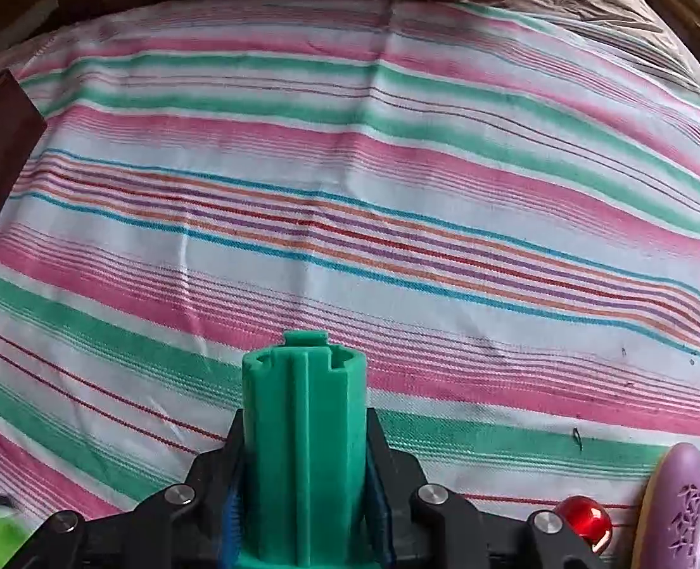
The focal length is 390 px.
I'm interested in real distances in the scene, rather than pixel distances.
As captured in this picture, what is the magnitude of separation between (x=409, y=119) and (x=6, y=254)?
21.5cm

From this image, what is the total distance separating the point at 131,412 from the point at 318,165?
126mm

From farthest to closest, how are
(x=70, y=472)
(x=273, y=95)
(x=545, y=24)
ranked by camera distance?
(x=545, y=24)
(x=273, y=95)
(x=70, y=472)

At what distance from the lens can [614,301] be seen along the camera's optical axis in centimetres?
14.1

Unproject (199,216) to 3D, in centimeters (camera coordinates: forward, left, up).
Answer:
(15.3, 6.3, 3.0)

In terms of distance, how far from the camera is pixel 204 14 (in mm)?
242

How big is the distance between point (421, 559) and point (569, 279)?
12.7cm

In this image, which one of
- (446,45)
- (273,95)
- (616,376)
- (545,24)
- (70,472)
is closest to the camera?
(70,472)

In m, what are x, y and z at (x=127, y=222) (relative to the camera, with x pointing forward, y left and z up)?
(0.152, 0.098, 0.030)

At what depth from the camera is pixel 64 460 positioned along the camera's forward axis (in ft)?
0.34

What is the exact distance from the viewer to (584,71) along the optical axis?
0.720 feet

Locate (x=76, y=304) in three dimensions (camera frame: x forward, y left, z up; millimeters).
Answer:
(133, 113, -6)

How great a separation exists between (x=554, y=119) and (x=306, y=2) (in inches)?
7.84

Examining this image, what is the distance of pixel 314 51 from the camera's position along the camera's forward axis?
209 mm

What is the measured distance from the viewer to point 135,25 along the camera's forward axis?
245 mm

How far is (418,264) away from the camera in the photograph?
14.5 cm

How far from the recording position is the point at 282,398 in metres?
0.07

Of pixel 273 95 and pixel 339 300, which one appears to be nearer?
pixel 339 300

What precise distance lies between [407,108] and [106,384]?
18.7cm

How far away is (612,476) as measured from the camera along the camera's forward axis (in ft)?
0.36

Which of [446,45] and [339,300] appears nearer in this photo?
[339,300]

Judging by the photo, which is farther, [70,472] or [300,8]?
[300,8]

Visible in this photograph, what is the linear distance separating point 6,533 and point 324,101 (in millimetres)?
244
